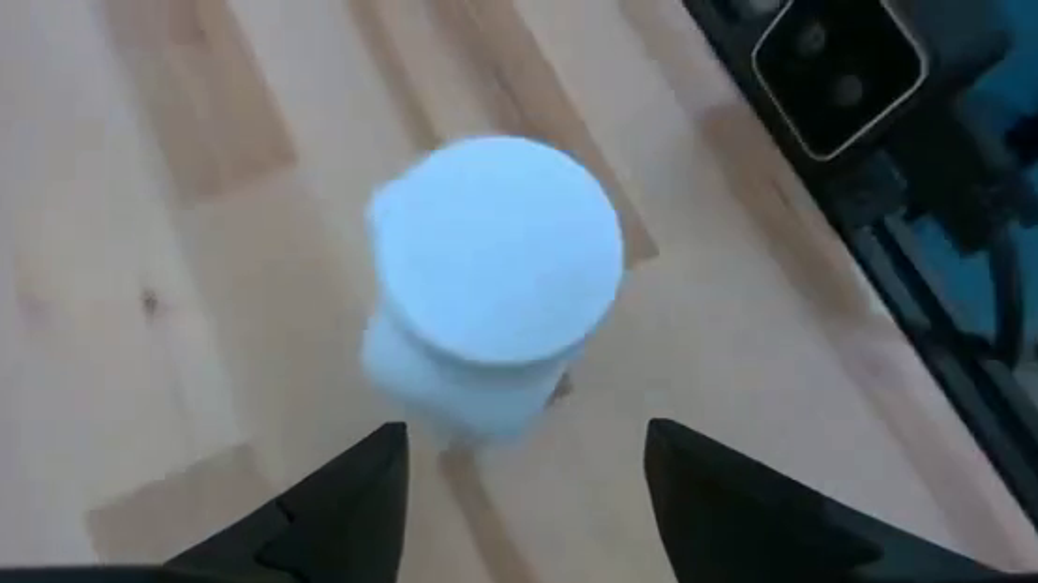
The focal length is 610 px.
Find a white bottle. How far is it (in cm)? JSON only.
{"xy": [495, 218], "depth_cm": 9.4}
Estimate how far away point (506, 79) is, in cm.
19.7
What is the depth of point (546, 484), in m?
0.16
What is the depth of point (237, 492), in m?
0.16
